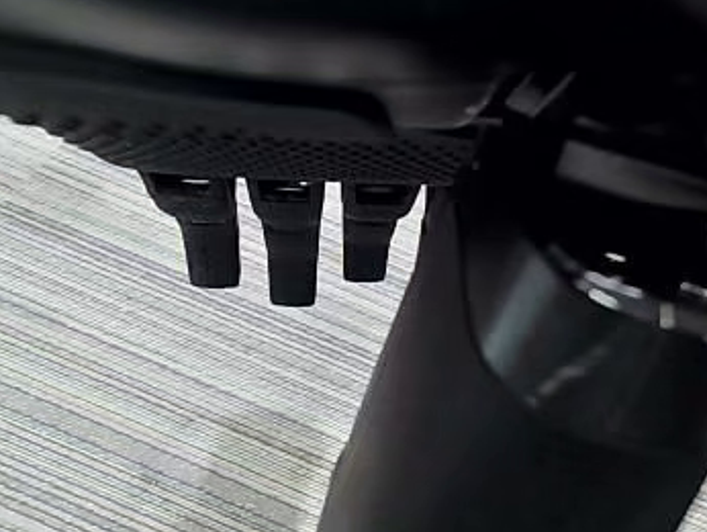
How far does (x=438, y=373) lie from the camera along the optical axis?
7.2 cm

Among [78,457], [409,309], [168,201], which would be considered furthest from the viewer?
[78,457]

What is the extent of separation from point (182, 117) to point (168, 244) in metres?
0.63

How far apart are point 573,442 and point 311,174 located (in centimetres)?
4.9

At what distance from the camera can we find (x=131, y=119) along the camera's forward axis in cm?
7.0

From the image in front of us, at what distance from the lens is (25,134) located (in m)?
0.72

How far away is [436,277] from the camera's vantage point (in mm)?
75

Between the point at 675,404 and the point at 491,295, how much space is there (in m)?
0.02

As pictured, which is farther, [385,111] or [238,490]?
[238,490]

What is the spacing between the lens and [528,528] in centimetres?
6.8

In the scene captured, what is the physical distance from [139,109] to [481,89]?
0.04 m

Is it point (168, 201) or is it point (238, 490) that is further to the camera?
point (238, 490)

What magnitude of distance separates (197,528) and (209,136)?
1.806 feet

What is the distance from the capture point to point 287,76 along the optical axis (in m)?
0.06

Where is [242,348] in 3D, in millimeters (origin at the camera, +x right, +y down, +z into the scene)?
(-113, 84, 629)

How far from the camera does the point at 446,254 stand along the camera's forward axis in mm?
73

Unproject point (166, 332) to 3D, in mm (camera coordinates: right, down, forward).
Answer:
(-190, 68, 630)

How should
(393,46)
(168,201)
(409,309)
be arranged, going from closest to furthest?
(393,46), (409,309), (168,201)

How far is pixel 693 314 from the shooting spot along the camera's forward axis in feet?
0.19

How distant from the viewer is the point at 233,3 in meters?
0.06

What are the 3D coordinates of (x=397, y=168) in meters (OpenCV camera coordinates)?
(0.006, -0.012, 0.080)

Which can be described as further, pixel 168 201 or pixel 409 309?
pixel 168 201

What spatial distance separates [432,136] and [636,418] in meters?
0.04
